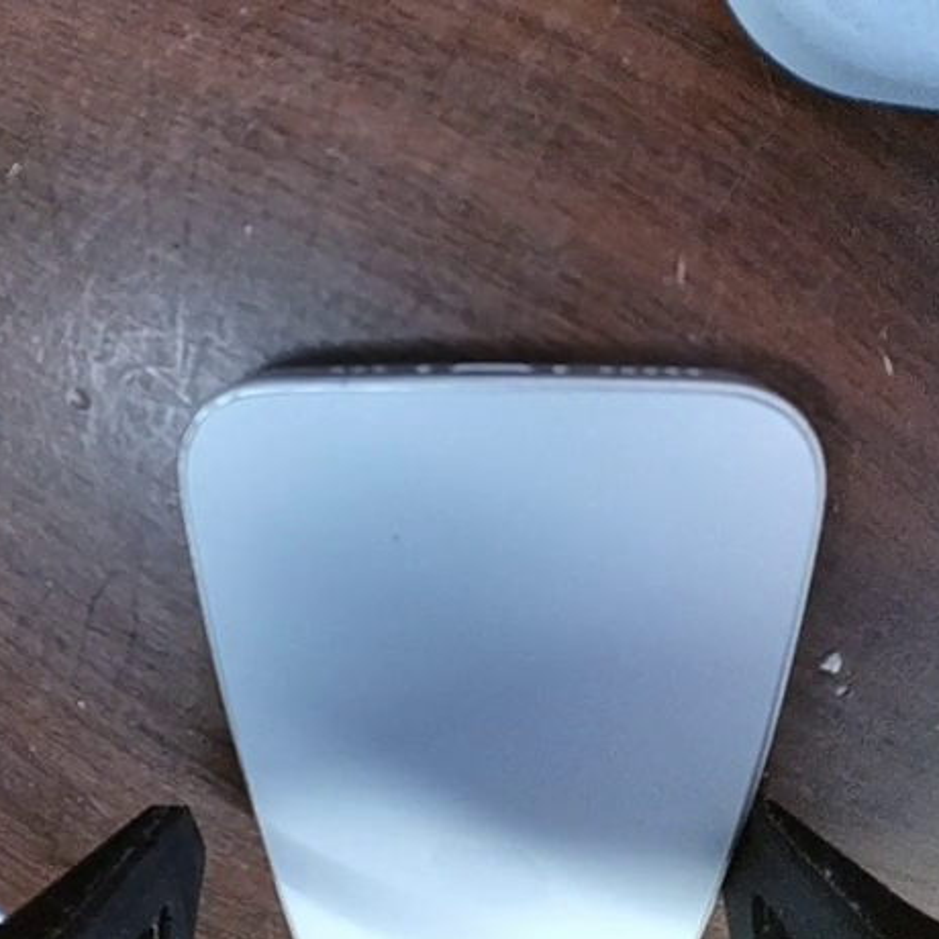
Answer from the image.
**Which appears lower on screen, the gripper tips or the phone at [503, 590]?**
the gripper tips

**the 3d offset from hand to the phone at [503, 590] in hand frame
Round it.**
right: 0 cm, then up: 5 cm, then forward: 0 cm

